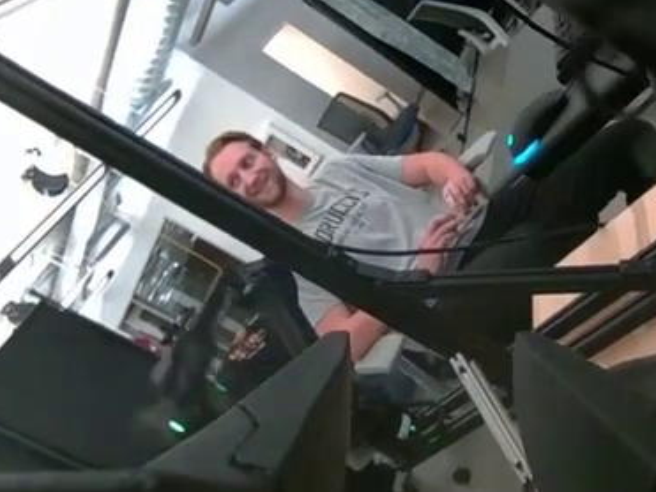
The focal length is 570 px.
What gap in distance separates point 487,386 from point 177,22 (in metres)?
4.826

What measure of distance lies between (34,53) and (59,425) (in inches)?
107.95

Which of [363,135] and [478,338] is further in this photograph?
[363,135]

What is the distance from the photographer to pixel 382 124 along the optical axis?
4.882 metres

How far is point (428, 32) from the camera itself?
4631 millimetres

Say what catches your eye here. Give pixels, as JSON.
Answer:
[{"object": "person", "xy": [354, 202]}]

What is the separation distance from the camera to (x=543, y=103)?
0.873 metres

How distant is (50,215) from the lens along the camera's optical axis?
4.199 meters

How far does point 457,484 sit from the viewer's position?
2.164 m

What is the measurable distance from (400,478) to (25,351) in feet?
5.217

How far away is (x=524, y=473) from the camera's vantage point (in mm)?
593

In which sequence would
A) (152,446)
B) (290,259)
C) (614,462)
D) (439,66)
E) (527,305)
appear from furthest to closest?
(439,66)
(152,446)
(527,305)
(290,259)
(614,462)

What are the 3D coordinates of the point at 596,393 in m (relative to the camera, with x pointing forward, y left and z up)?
(0.075, -0.037, -0.020)

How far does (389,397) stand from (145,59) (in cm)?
453.2

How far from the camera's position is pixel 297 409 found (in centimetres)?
7.2

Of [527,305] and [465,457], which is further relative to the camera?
[465,457]

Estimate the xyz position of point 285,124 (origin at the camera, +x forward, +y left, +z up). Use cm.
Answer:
(494.9, 34.5, 102.4)

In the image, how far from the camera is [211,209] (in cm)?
59.7
